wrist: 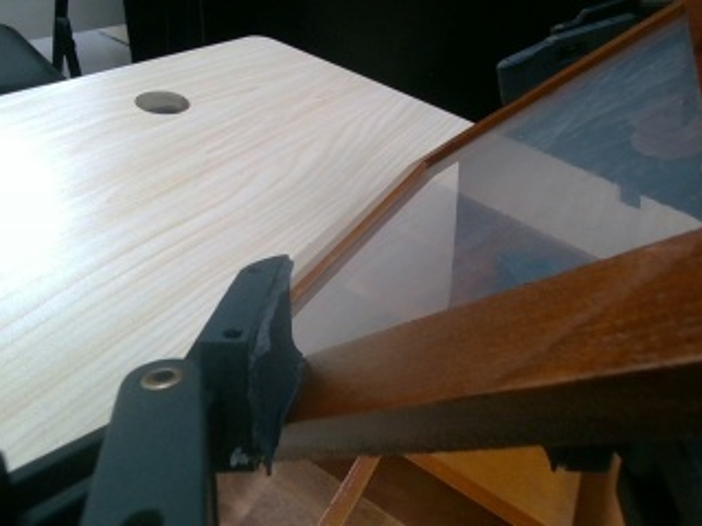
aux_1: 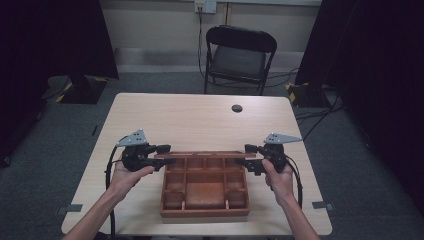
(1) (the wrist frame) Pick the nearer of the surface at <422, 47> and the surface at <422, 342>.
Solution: surface at <422, 342>
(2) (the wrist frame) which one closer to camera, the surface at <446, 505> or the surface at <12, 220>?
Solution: surface at <446, 505>
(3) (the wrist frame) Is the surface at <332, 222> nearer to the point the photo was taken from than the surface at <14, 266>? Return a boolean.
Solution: False
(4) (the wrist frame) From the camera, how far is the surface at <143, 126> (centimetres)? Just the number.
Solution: 41.8
